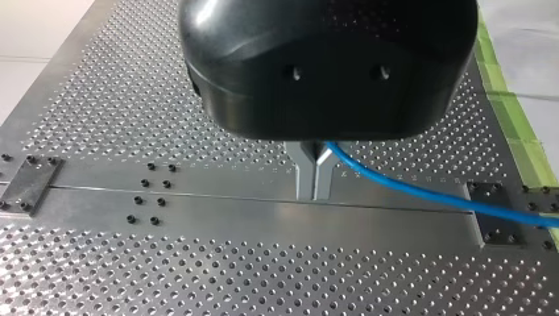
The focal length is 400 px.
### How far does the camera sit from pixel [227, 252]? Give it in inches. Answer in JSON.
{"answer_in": 19.3}

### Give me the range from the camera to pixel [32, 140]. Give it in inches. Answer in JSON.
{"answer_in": 23.8}

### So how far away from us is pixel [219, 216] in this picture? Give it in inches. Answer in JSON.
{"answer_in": 20.6}

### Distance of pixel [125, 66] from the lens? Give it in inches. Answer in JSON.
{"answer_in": 28.8}

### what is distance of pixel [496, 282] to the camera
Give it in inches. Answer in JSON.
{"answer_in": 18.5}

